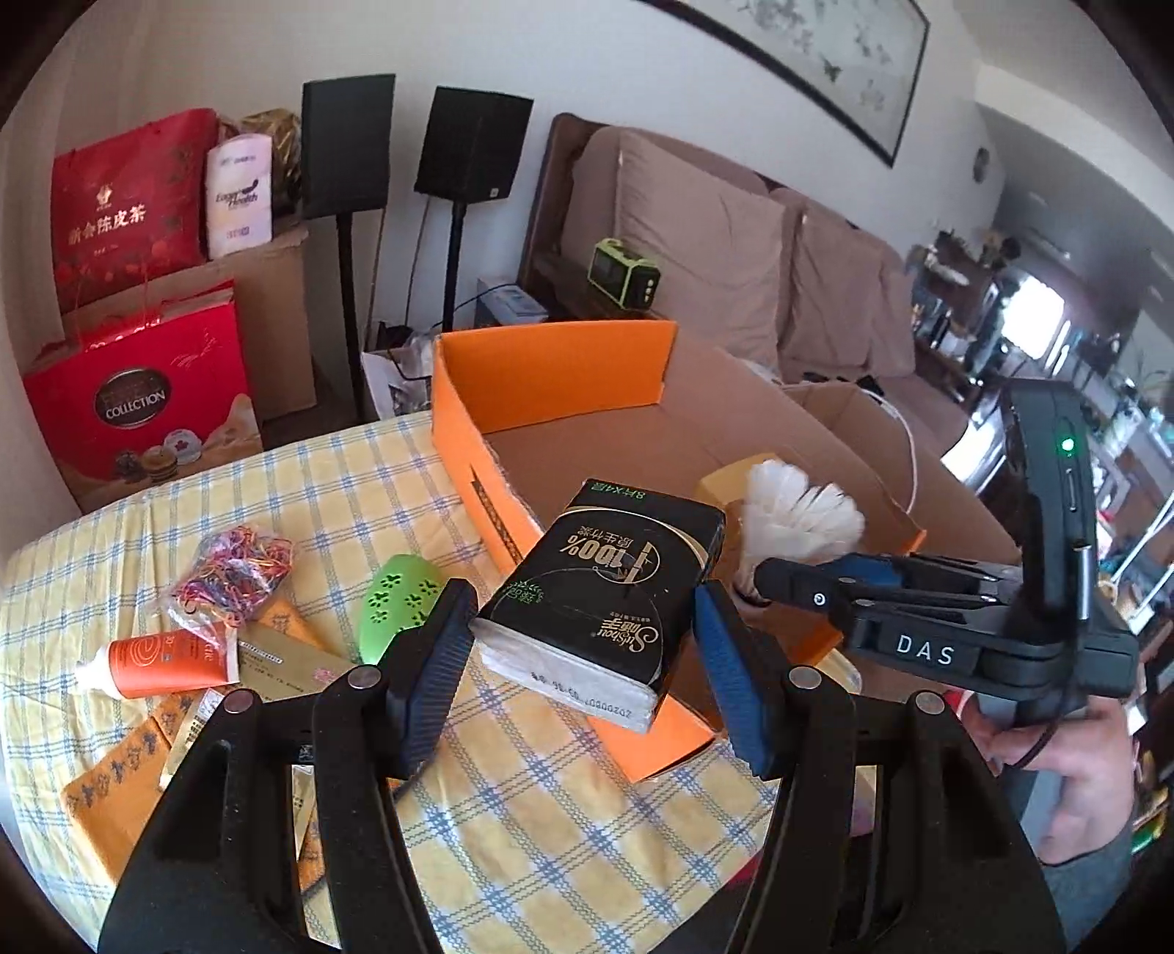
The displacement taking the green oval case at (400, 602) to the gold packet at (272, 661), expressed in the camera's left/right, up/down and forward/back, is 67 mm left, 31 mm down and 36 mm back.
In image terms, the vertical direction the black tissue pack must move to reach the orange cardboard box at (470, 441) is up.
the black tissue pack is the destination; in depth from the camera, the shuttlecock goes closer
